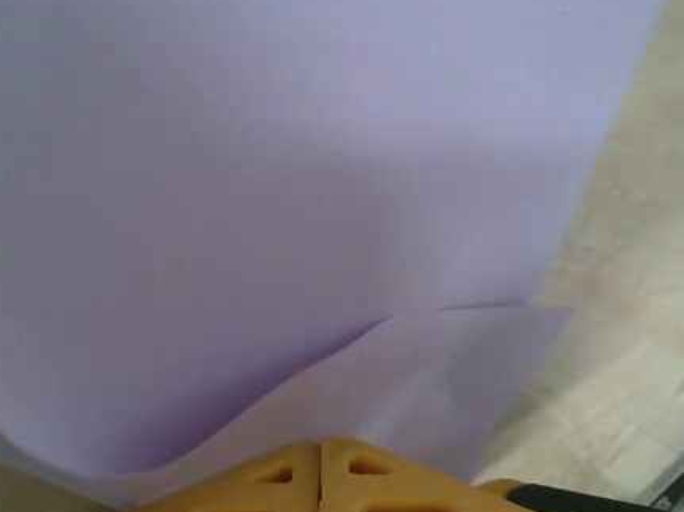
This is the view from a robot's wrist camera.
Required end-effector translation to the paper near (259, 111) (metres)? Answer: 0.01 m left, 0.06 m up, 0.01 m back
